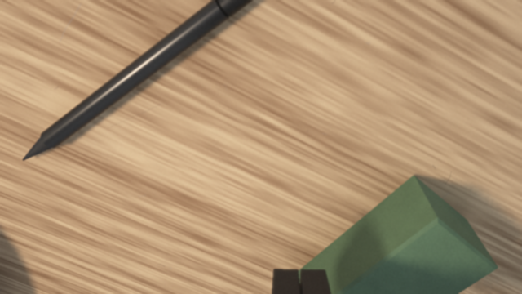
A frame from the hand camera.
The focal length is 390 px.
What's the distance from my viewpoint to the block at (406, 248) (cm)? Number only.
13.7
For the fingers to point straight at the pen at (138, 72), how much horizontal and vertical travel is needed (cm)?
left: 5.7, then up: 6.3
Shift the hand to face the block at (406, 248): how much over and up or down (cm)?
right: 3.8, then up: 0.8
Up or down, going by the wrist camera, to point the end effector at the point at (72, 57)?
up
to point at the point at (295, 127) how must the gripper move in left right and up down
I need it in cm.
left: 0.0, then up: 4.0
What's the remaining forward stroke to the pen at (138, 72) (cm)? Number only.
3.8
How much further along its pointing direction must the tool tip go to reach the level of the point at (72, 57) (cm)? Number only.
4.7
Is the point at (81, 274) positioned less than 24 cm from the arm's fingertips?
yes
